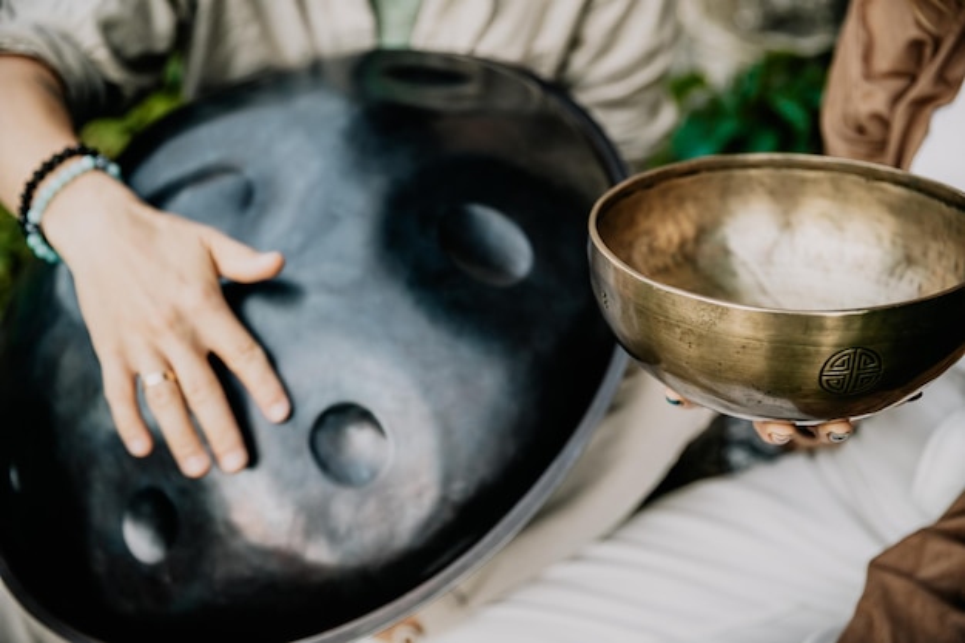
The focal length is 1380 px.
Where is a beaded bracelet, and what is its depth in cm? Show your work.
Position in the image: (51, 193)
Opposite edges: (26, 244), (94, 153)
Size in pixels = sqrt((94 - 26)^2 + (244 - 153)^2) = 114 px
Real size: about 6.9 cm
Distance from the camera = focal length * real size / size in pixels = 1380 * 6.9 / 114 = 83.5 cm
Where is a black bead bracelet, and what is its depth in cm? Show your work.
Position in the image: (45, 175)
Opposite edges: (17, 219), (79, 144)
Size in pixels = sqrt((79 - 17)^2 + (219 - 144)^2) = 97 px
Real size: about 5.9 cm
Distance from the camera = focal length * real size / size in pixels = 1380 * 5.9 / 97 = 83.9 cm
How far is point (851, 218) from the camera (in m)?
0.802
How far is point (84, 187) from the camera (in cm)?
83.3
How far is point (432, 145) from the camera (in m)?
0.860
